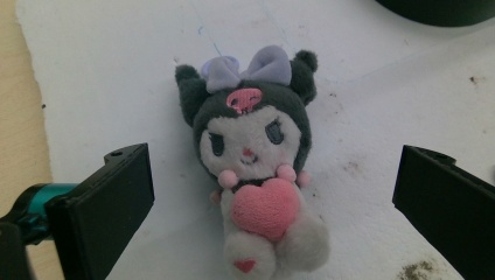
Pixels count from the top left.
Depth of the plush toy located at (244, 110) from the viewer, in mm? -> In this image, the depth of the plush toy located at (244, 110) is roughly 124 mm.
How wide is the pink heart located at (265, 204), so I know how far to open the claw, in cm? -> In reality, the pink heart located at (265, 204) is 2.6 cm wide.
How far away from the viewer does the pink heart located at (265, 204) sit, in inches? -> Relative to the camera, the pink heart located at (265, 204) sits at a depth of 4.1 in.
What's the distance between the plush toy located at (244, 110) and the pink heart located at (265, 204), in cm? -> The actual distance between the plush toy located at (244, 110) and the pink heart located at (265, 204) is close to 4.6 cm.
